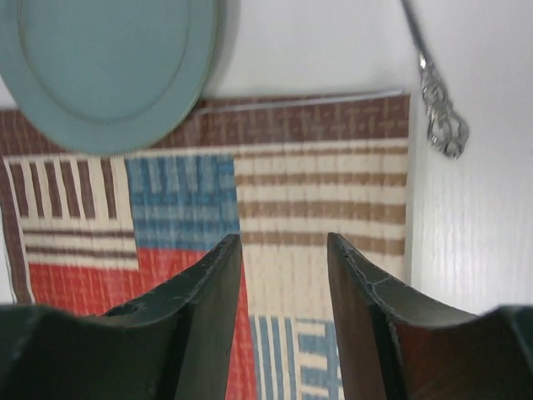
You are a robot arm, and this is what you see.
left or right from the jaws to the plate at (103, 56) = left
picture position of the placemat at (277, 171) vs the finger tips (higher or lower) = higher
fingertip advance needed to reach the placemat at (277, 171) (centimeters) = 11.2
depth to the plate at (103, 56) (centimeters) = 30.3
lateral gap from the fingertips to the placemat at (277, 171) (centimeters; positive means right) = -0.6
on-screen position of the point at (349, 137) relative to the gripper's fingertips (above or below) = above
